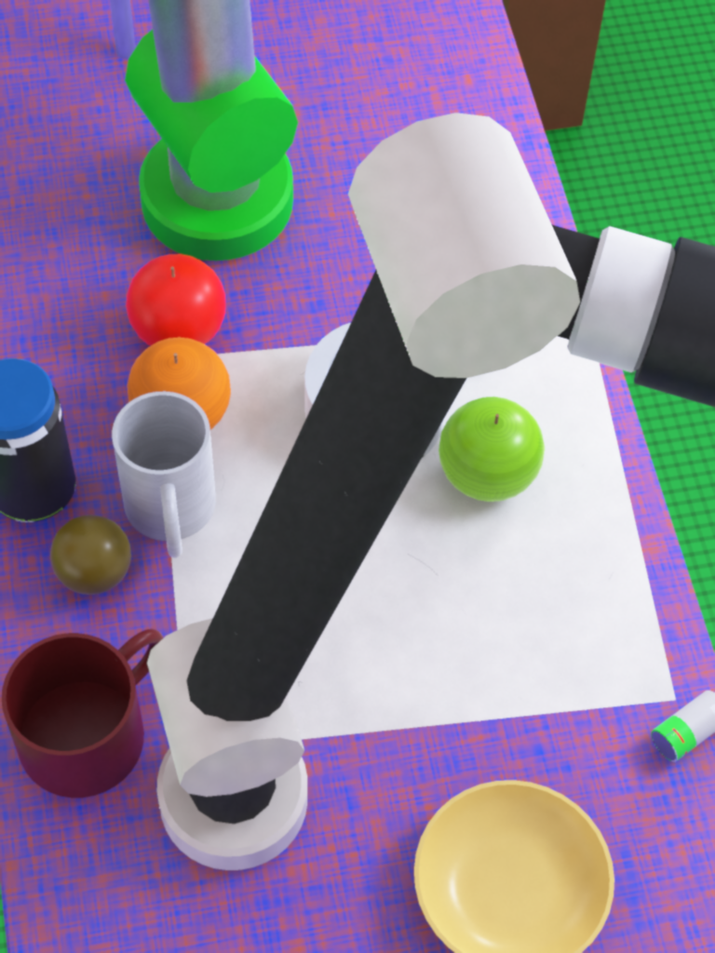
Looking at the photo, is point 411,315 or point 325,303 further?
point 325,303

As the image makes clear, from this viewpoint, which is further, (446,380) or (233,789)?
(233,789)

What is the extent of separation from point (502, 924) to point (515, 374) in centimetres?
43.5

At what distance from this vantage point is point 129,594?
4.333 ft

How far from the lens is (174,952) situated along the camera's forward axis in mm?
1190

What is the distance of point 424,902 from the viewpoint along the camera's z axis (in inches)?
46.55

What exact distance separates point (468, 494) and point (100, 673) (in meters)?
0.295

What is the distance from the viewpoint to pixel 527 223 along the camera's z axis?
29.32 inches

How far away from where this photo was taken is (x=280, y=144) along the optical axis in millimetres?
1402

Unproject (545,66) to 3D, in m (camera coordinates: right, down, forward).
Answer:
(0.271, -0.591, 2.654)

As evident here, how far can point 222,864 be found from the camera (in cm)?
120.5

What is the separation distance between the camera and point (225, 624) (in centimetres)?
100.6

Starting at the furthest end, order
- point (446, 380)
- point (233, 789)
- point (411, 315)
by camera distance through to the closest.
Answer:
point (233, 789) > point (446, 380) > point (411, 315)

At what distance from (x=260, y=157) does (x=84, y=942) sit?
592 mm

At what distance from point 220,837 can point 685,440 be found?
144.6 centimetres

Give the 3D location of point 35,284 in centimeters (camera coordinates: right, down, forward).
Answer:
(-25.5, -15.2, 145.9)

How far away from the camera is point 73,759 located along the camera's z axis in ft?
3.883
